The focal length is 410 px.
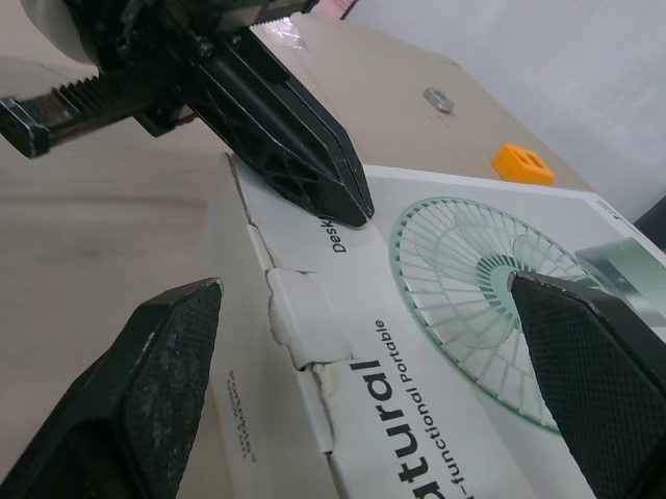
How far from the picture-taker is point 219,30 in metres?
0.13

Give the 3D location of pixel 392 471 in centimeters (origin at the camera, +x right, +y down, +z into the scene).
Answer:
(1.4, 5.0, 9.3)

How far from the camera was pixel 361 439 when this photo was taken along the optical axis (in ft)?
0.31

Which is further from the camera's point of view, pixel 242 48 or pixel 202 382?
pixel 242 48

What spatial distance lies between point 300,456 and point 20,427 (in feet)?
0.32

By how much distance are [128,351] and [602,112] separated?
78.8 centimetres

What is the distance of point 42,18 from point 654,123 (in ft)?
2.48

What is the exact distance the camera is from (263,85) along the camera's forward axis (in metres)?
0.13

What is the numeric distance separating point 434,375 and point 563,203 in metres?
0.18

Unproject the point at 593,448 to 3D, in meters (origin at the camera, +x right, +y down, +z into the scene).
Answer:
(0.045, 0.033, 0.069)

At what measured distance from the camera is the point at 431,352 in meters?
0.12

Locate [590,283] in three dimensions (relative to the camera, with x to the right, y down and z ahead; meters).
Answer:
(0.116, 0.013, 0.179)

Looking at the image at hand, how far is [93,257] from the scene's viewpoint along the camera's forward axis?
0.18 metres

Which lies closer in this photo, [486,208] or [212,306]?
[212,306]

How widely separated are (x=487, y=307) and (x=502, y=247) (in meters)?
0.04

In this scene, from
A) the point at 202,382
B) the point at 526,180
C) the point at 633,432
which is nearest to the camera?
the point at 633,432

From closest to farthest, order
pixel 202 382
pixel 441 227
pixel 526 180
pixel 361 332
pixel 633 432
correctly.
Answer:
1. pixel 633 432
2. pixel 202 382
3. pixel 361 332
4. pixel 441 227
5. pixel 526 180

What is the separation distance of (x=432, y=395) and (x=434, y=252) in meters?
0.06

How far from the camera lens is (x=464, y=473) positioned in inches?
3.89

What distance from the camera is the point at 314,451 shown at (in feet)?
0.31

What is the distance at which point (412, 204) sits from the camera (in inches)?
6.97

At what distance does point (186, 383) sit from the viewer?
0.08 metres
